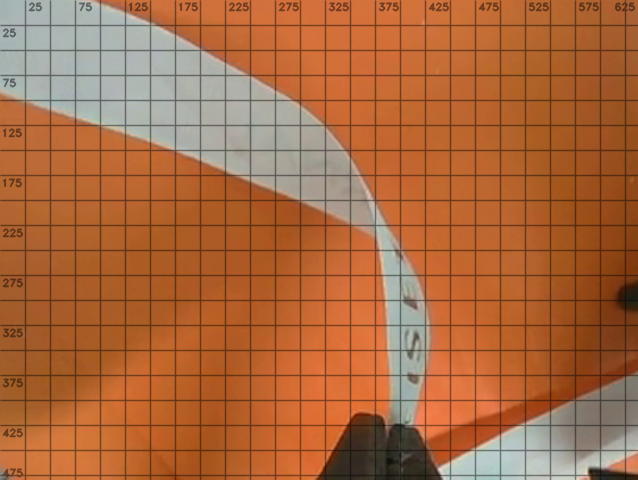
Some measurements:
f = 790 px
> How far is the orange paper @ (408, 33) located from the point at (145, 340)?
Going straight from the orange paper @ (408, 33) to the point at (145, 340) covers 10.4 cm.
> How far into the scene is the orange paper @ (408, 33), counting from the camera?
From where the picture was taken, the orange paper @ (408, 33) is about 21.1 cm away.
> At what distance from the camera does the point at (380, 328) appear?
From the lens, the point at (380, 328) is about 21.4 cm away.
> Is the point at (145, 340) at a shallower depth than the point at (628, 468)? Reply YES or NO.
YES
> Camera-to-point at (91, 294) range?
The estimated depth of the point at (91, 294) from the camera is 19.6 cm.
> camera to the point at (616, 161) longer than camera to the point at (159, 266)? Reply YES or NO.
YES
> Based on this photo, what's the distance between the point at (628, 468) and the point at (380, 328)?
A straight line from the point at (628, 468) to the point at (380, 328) would be 9.6 cm long.
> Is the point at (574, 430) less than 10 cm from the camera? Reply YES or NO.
NO
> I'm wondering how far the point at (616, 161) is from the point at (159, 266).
The estimated distance from the point at (616, 161) to the point at (159, 266) is 13.4 cm.
